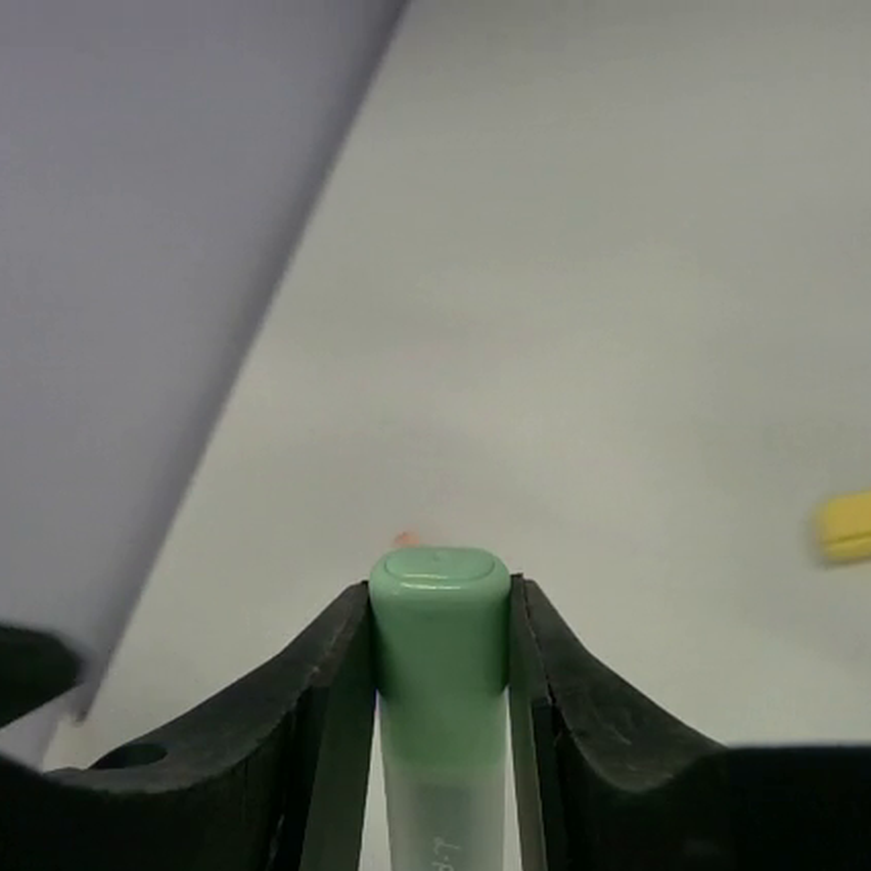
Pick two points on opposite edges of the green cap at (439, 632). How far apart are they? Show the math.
Physical span ≈ 4.2 cm
Edges: (439, 548), (439, 767)
Span in pixels = 767 − 548 = 219 px
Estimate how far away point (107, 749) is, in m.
0.565
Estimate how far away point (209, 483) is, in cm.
60.0
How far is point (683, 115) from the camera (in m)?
0.422
